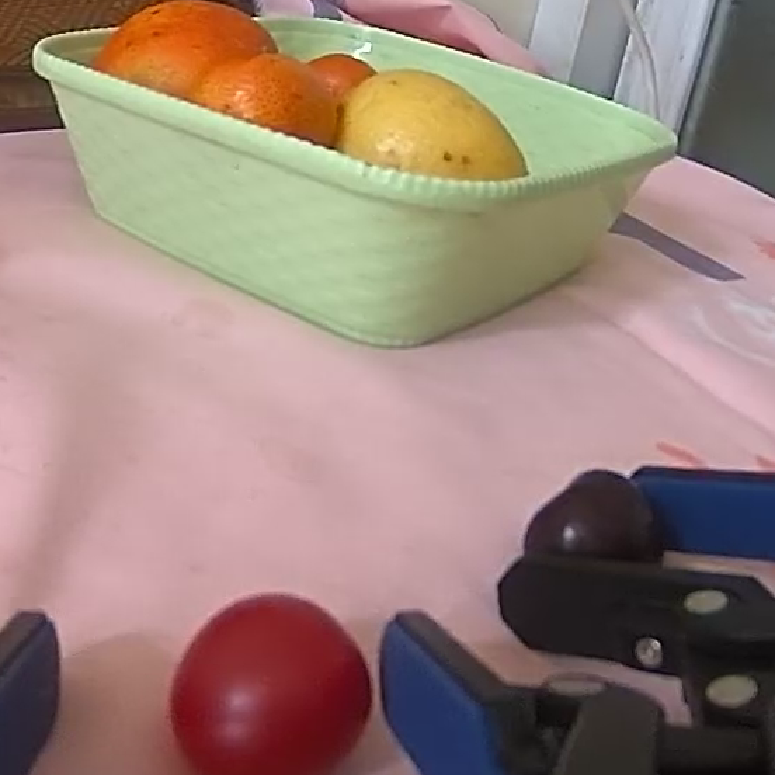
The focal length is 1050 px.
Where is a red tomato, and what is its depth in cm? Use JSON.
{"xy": [271, 694], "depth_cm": 14.4}
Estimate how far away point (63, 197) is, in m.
0.34
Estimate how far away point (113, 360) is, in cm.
25.5
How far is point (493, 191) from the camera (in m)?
0.24
